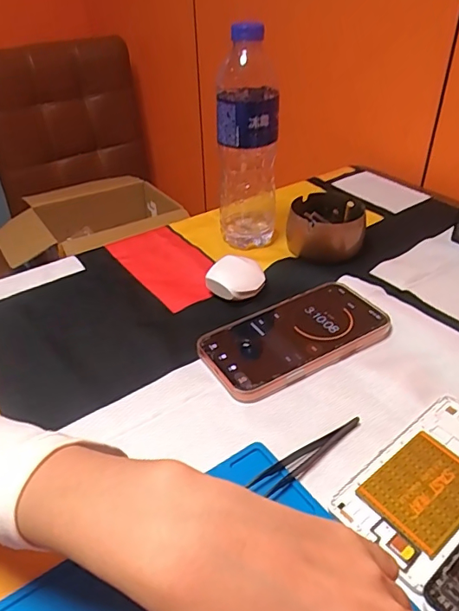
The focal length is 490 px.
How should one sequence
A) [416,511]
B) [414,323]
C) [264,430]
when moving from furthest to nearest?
[414,323]
[264,430]
[416,511]

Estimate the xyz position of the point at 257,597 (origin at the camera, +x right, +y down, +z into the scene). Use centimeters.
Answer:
(0.9, 9.8, 16.3)

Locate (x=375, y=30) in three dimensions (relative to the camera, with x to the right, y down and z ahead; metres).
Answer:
(0.187, -0.353, 0.622)

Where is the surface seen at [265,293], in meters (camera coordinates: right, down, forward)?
(0.036, -0.012, 0.483)

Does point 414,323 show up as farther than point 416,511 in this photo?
Yes

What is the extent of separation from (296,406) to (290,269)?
0.191 m

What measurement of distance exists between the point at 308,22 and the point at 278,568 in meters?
0.567

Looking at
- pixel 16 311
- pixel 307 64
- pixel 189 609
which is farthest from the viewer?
pixel 307 64

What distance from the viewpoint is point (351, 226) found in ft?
1.755

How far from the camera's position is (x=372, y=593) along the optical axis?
0.592 feet

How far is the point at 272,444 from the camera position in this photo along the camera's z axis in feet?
1.144

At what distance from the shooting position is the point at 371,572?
18.9 cm

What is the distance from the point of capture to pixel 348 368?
0.411 m

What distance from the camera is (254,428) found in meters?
0.359

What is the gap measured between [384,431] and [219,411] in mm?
122

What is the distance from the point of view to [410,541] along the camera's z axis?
0.288 metres

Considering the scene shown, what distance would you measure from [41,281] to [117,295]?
0.099m

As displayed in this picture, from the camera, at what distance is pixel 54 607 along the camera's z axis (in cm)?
26.1

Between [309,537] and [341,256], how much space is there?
15.28 inches

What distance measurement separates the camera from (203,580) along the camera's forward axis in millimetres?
160

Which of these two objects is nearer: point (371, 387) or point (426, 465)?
point (426, 465)

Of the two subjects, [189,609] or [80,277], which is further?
[80,277]

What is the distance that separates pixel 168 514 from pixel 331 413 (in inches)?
8.65
